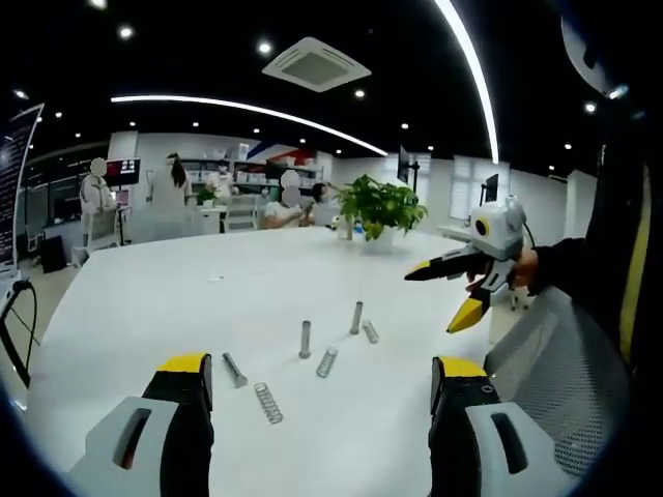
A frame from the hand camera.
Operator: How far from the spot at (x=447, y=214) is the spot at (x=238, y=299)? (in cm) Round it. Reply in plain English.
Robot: Close to 570 centimeters.
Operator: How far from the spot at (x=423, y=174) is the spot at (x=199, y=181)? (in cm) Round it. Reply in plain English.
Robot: Close to 588 centimeters.
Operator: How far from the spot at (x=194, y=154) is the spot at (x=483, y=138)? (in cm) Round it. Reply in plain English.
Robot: Close to 684 centimeters.
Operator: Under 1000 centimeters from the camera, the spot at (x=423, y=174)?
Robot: yes
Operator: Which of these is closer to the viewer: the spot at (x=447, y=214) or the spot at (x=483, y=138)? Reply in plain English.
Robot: The spot at (x=483, y=138) is the nearer one.
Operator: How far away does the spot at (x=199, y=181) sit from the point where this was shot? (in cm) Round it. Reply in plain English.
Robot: Roughly 452 centimeters from the viewpoint.
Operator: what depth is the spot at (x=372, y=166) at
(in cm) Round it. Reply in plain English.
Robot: That's 612 centimeters.
